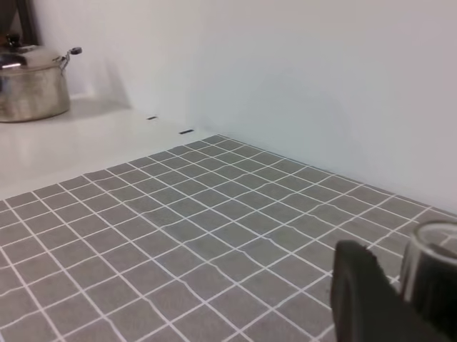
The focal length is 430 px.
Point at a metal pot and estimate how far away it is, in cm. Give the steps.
Pixel: (33, 92)
Edge pixels: (28, 120), (41, 46)
Size in the image = √((41 - 28)² + (120 - 46)²) = 75 px
Physical size ≈ 19.7 cm
Depth = focal length × physical size / size in the image = 430 × 19.7 / 75 = 112.9 cm
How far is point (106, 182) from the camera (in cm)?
65.8
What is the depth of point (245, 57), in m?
0.73
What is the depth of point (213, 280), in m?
0.42
